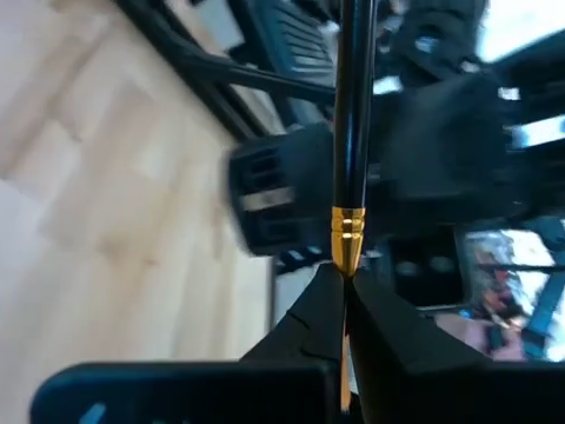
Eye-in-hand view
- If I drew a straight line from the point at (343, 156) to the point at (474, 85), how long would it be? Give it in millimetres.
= 83
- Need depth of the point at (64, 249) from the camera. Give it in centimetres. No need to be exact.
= 28
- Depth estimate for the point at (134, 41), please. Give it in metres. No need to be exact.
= 0.45
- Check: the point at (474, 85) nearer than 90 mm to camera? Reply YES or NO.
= NO
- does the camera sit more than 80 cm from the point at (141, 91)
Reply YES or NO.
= NO
